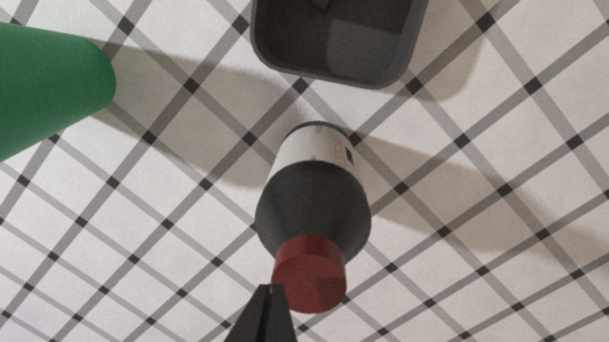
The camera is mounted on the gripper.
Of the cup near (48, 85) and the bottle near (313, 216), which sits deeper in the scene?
The cup.
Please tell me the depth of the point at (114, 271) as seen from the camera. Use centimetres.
31.6 centimetres.
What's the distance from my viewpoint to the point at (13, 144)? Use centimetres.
15.9 centimetres.
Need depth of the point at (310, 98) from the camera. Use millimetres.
237 millimetres.
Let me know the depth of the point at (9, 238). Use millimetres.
308 millimetres.
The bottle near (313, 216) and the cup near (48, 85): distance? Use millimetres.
164 millimetres.
